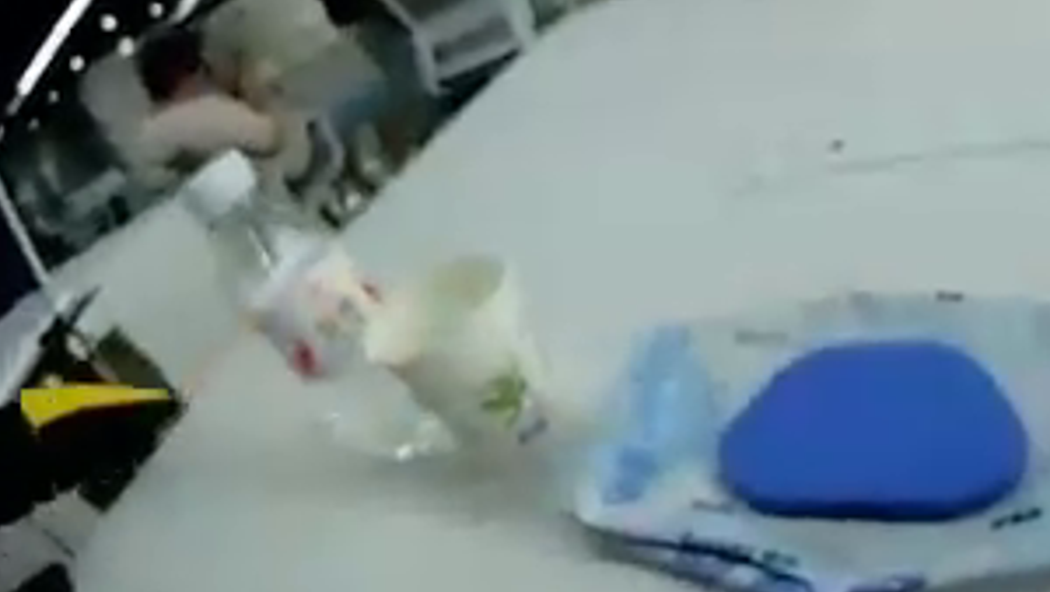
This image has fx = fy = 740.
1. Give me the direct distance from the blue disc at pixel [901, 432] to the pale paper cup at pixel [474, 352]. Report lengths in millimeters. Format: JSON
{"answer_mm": 163}
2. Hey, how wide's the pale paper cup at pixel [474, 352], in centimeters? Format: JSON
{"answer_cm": 5.4}
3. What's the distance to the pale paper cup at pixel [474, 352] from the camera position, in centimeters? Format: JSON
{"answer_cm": 29.3}
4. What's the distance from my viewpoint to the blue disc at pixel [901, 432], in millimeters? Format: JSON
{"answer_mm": 226}
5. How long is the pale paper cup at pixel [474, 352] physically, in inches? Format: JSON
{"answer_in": 3.4}
